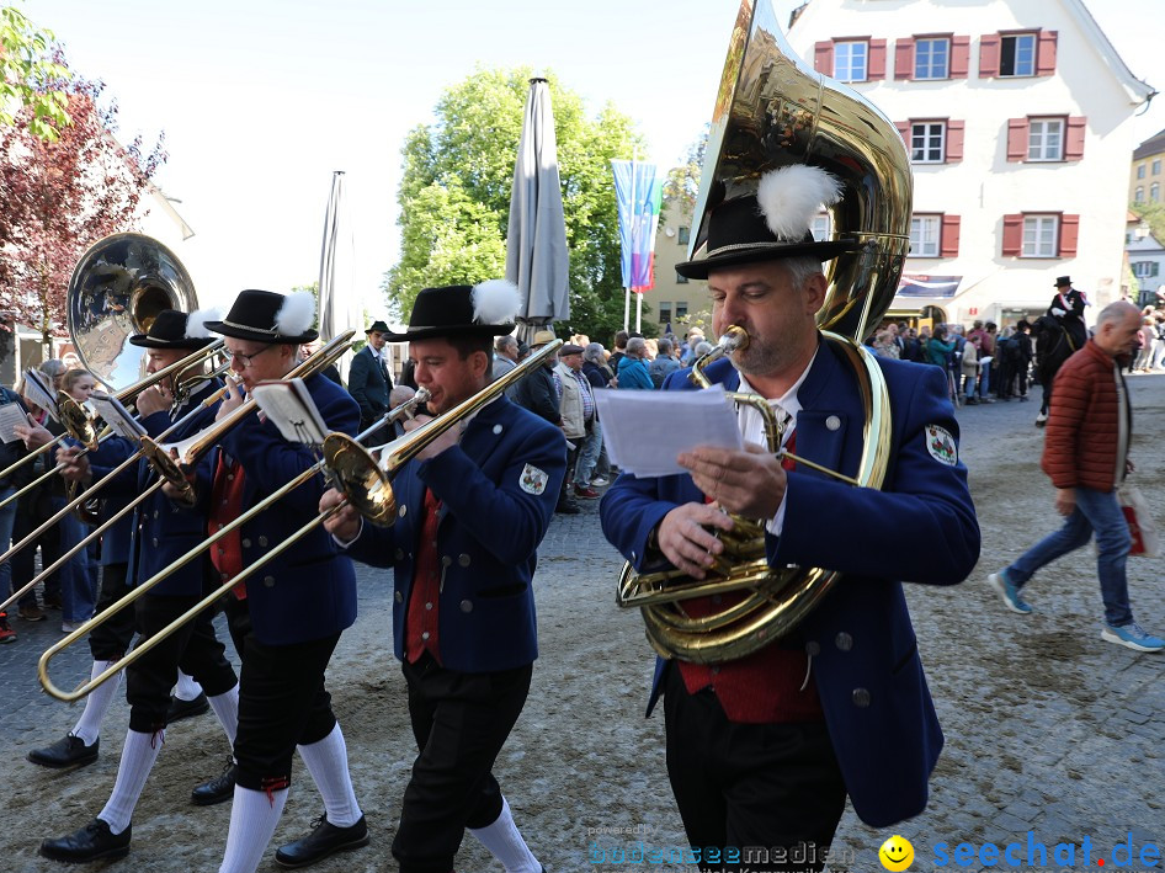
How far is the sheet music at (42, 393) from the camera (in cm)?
409.0
